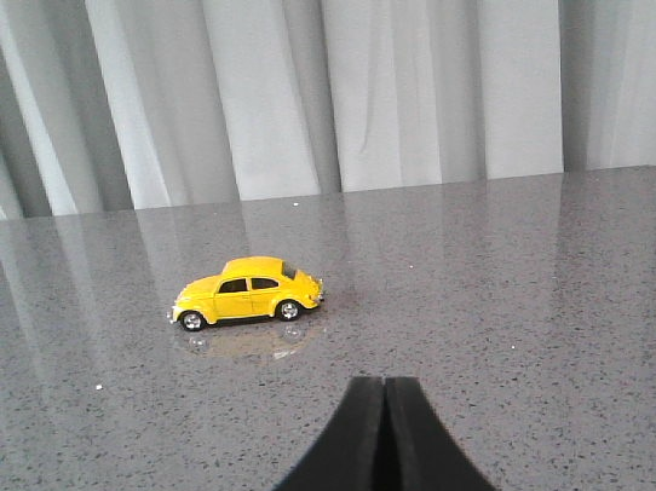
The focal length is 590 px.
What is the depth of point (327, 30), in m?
0.68
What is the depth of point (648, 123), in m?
0.72
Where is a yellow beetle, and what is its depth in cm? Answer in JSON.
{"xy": [254, 284], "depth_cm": 42.4}
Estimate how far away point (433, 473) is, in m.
0.08
